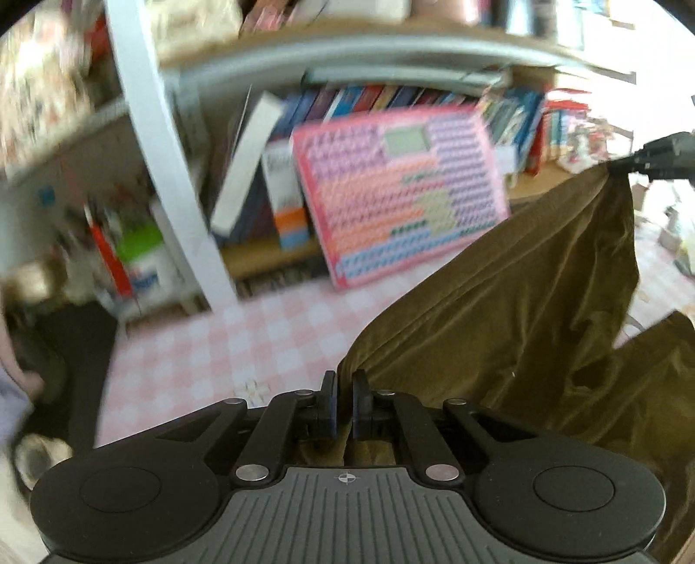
[request] Give the depth of point (162,460) relative to the camera. No need to be exact. Write numbers in words.
[reply] six centimetres
[request] Work out which of point (264,141) and point (541,76) is closer to the camera.
[reply] point (264,141)
[request] What distance separates point (313,244) from the camera? No need to be exact. Write numbers in words.
[reply] forty-five centimetres
[request] Straight-line distance, point (313,244) to point (163,286)? No need to be exact. Write numbers in words.
[reply] twenty-five centimetres
[request] I need to know: is point (163,286) over 29 centimetres from the camera? Answer yes or no.
[reply] yes
[request] What is the distance between the camera and point (368,167)? No need to be exact. Write numbers in words.
[reply] forty-one centimetres
[request] what is distance of point (450,139) to the camera
No need to be exact. Write numbers in words.
[reply] forty-four centimetres
